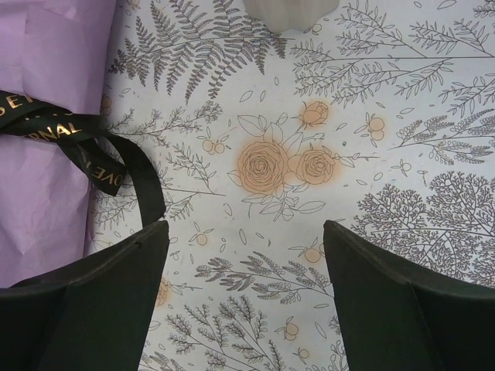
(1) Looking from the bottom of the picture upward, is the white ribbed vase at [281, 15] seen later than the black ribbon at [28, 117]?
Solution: yes
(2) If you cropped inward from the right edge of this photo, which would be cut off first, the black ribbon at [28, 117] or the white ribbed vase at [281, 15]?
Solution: the white ribbed vase
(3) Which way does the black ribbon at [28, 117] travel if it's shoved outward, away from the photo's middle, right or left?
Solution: left
